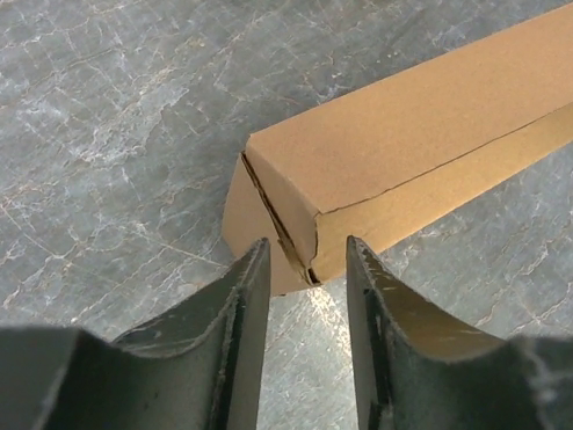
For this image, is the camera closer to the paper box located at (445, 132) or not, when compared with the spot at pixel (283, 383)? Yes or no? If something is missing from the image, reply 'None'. Yes.
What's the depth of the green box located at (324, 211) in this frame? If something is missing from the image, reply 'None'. None
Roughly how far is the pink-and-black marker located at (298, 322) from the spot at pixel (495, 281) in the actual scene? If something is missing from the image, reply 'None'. None
